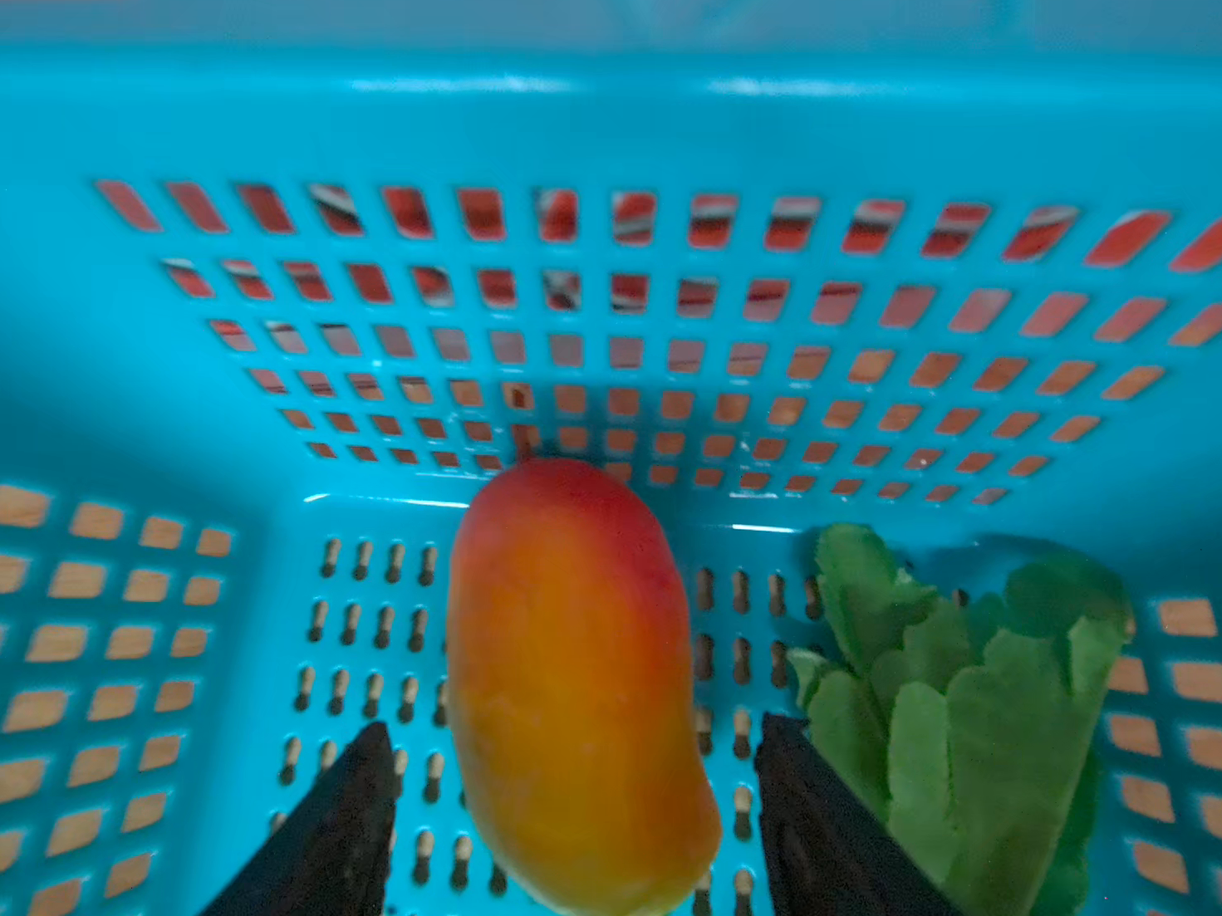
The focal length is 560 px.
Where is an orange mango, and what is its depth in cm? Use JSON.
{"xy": [569, 678], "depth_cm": 9.5}
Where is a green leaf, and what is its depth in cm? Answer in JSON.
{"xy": [955, 703], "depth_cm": 11.5}
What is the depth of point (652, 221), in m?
0.08
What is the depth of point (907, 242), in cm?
7.6
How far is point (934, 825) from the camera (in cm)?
10.8
